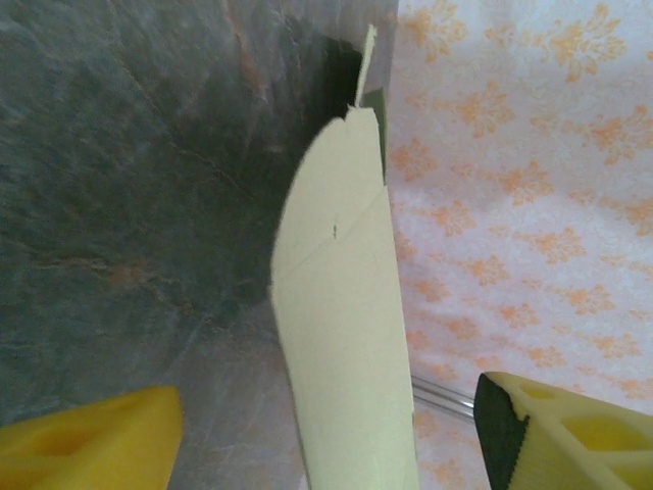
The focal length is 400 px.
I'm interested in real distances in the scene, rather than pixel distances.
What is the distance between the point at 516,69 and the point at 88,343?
0.390m

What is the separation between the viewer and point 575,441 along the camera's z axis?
61 mm

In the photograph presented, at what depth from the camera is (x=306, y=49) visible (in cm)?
21.9

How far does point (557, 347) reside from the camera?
1.894ft

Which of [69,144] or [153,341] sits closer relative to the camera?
[69,144]

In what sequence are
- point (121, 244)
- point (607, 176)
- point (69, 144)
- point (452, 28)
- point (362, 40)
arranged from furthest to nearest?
1. point (607, 176)
2. point (452, 28)
3. point (362, 40)
4. point (121, 244)
5. point (69, 144)

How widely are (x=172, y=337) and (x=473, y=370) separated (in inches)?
25.19

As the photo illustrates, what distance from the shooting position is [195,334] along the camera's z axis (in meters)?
0.197

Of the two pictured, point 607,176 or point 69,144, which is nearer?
point 69,144

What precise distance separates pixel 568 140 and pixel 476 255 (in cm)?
18.5

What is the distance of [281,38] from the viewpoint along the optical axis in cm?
19.1

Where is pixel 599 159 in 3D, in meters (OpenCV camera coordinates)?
(0.268, -0.083, 0.383)

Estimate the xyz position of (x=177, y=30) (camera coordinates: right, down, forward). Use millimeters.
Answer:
(-47, -71, 130)

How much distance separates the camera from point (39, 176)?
0.336 feet

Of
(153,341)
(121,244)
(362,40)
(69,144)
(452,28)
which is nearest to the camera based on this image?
(69,144)

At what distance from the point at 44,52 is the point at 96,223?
0.048m

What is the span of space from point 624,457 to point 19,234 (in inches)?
5.26

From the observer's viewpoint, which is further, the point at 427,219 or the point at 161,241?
the point at 427,219

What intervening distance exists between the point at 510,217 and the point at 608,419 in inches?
17.22

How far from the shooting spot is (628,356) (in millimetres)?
535

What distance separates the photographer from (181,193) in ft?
0.513

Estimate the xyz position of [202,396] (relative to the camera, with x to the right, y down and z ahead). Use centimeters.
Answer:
(-6.6, 8.3, 22.1)

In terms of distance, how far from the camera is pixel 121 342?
149 millimetres
